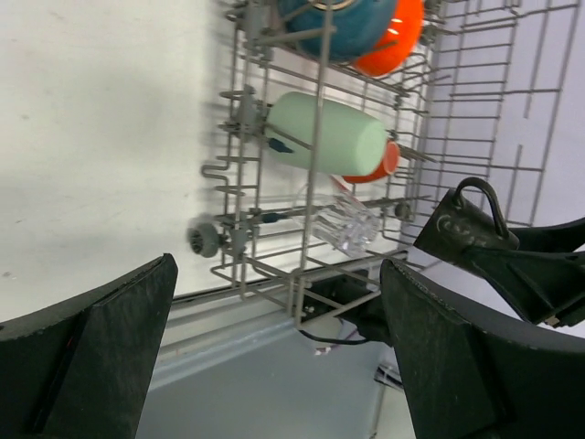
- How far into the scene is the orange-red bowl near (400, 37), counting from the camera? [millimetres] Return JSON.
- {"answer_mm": 398}
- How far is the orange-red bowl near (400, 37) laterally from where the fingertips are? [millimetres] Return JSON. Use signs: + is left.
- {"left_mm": -124}
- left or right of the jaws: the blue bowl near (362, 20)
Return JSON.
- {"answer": "right"}
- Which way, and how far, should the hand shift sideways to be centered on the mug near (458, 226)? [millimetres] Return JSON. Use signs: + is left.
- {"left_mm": -158}
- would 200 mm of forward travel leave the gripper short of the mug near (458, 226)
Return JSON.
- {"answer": false}
